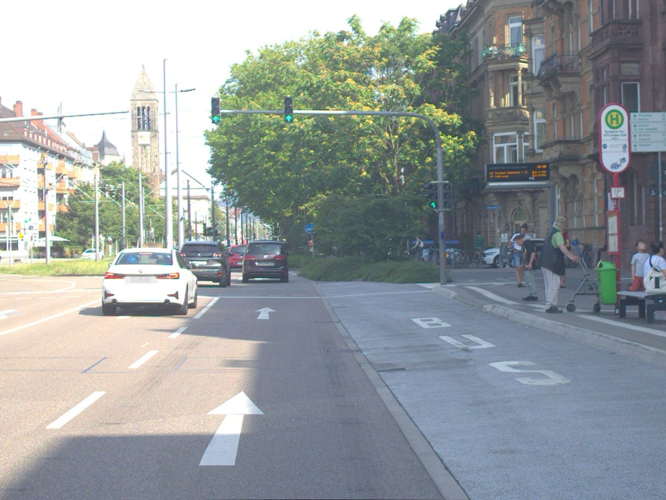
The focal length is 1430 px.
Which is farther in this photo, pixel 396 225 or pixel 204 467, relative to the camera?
pixel 396 225

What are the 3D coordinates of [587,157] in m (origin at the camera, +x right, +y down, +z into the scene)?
(10.69, -3.87, 60.18)

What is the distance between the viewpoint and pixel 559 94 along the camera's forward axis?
2502 inches

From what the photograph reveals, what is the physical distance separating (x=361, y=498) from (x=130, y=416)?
4565 mm

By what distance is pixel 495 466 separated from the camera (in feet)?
32.2

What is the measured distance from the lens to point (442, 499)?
863 cm

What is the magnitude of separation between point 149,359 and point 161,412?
235 inches

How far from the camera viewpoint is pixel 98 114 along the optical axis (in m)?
44.0

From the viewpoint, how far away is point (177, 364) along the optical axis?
18.4 meters

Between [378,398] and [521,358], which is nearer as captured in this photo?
[378,398]

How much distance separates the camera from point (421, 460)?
10.2m

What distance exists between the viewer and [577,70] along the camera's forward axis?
2504 inches

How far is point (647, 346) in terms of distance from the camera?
17104 mm

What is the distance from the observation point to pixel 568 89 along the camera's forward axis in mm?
61859

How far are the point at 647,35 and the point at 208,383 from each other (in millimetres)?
36494

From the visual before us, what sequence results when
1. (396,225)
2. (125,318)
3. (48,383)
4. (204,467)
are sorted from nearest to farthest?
(204,467), (48,383), (125,318), (396,225)

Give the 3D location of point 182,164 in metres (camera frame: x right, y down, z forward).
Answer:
(-6.96, -3.93, 65.73)

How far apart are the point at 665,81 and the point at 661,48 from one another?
3.66ft

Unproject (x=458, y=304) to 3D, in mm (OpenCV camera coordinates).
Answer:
(2826, 1229, 32215)

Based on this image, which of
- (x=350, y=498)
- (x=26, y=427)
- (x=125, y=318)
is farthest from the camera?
(x=125, y=318)

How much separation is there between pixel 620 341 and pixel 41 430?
8.94 meters

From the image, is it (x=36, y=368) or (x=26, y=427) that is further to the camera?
(x=36, y=368)

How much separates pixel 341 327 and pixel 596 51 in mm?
35211
